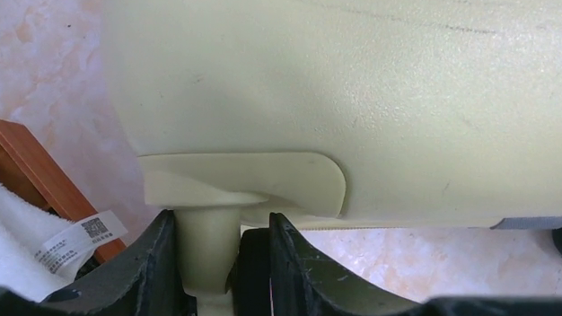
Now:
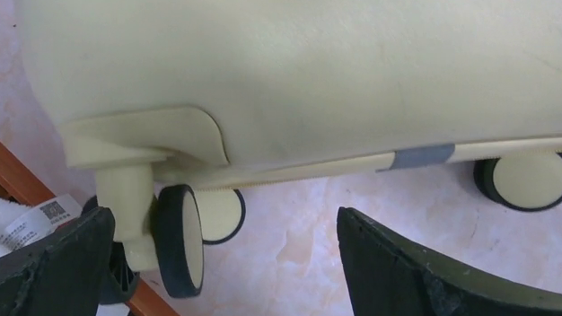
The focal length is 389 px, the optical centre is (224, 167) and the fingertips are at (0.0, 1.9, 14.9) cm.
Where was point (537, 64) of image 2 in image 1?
out of view
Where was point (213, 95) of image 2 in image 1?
[348, 143]
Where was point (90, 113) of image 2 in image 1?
[188, 147]
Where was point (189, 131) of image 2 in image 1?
[308, 180]
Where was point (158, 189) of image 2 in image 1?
[241, 234]
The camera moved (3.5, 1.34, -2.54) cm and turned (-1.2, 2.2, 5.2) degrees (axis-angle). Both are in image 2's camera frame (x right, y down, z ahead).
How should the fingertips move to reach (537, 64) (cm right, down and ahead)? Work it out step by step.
Match in image 1: out of view, so can't triangulate
Depth by eye ≈ 13.1 cm
Right of the camera ≈ 10.7 cm
Down from the camera ≈ -3.5 cm
Offset = (right, down, depth) − fingertips = (10.7, -3.5, 13.1) − (0.0, 1.9, 14.9) = (10.7, -5.4, -1.8) cm
Would the fingertips close on that exact spot? no
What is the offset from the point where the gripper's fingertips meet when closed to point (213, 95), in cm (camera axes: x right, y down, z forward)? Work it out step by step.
Match in image 1: (348, 143)
Lens distortion: small
With the camera's turn undone = (348, 143) rotated by (1.2, -2.2, -5.2) degrees = (329, 125)
Parallax in x = 329 − 213 = 116 px
Pixels from centre = 329 − 224 = 105 px
Depth = (focal length × move right − pixels from centre × move ahead) ÷ parallax = (389 × 3.5 − 105 × (-2.54)) ÷ 116 = (1361.5 − (-266.7)) ÷ 116 = 1628.2 ÷ 116 = 14.0 cm
Right of the camera = (x − centre x) × depth ÷ focal length = (213 − 224) × 14.0 ÷ 389 = -0.4 cm
Down from the camera = (y − centre y) × depth ÷ focal length = (95 − 167) × 14.0 ÷ 389 = -2.6 cm
Offset = (right, down, depth) − fingertips = (-0.4, -2.6, 14.0) − (0.0, 1.9, 14.9) = (-0.4, -4.5, -0.9) cm
Would the fingertips close on that exact spot? no
